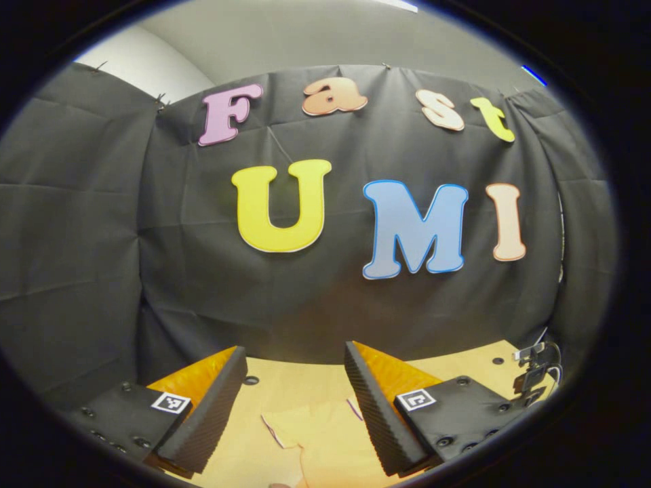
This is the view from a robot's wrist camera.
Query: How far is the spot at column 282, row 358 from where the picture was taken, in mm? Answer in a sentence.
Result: The distance from the camera to the spot at column 282, row 358 comes out to 674 millimetres.
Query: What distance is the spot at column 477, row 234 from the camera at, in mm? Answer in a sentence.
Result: The spot at column 477, row 234 is at a depth of 642 millimetres.
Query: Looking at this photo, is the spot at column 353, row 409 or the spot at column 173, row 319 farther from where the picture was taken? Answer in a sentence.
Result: Of the spot at column 353, row 409 and the spot at column 173, row 319, the more remote from the camera is the spot at column 173, row 319.
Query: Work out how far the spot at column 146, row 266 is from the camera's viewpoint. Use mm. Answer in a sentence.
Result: The camera is separated from the spot at column 146, row 266 by 673 millimetres.
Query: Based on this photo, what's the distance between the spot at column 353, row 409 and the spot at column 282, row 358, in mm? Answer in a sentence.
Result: The spot at column 353, row 409 and the spot at column 282, row 358 sit about 351 millimetres from each other.
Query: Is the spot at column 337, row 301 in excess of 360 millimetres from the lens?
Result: yes
